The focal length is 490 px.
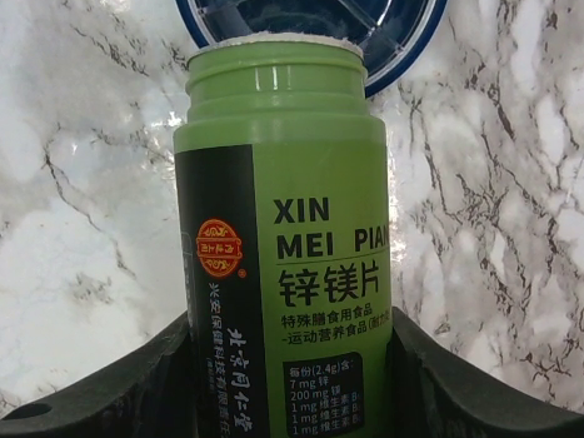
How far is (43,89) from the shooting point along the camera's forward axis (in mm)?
162

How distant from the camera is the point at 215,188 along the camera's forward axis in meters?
0.098

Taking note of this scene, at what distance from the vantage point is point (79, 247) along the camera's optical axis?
0.185 m

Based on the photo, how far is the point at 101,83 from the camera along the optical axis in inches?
6.32

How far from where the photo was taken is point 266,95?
0.320 feet

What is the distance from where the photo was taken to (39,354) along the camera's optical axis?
0.206 metres

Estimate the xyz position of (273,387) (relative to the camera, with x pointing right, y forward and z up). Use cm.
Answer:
(-0.4, 9.7, -3.4)

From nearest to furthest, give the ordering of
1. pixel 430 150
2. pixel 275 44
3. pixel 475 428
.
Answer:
pixel 475 428 → pixel 275 44 → pixel 430 150

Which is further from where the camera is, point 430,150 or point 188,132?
point 430,150

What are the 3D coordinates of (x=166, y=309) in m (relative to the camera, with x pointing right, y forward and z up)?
(-0.049, 0.196, -0.036)

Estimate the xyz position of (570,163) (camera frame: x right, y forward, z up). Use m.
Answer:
(0.098, 0.168, 0.020)

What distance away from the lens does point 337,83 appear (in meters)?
0.102

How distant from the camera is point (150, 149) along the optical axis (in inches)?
6.66

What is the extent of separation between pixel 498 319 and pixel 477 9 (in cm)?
11.8

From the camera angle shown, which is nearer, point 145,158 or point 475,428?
point 475,428

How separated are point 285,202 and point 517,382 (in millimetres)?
172

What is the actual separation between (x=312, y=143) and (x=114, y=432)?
0.060 m

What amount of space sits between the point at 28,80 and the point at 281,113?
10.7 cm

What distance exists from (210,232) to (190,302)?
2.0 cm

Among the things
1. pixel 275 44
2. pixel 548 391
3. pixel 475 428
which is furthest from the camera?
pixel 548 391

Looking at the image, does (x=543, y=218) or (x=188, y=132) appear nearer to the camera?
(x=188, y=132)

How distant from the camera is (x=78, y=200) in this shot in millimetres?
177

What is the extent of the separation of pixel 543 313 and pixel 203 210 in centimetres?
15.9
